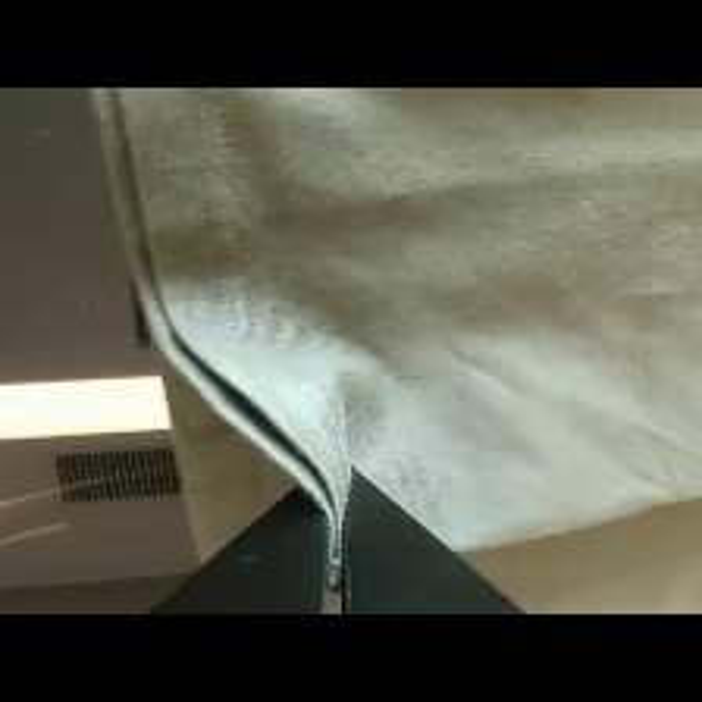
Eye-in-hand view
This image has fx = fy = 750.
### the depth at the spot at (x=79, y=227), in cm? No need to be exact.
18

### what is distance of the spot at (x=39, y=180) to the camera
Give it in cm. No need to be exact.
17

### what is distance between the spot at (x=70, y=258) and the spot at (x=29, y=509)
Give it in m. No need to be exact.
0.08

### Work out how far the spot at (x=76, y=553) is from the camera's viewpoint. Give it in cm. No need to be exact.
22

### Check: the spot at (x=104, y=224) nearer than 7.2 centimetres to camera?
nope

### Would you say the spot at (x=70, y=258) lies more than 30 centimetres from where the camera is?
nope

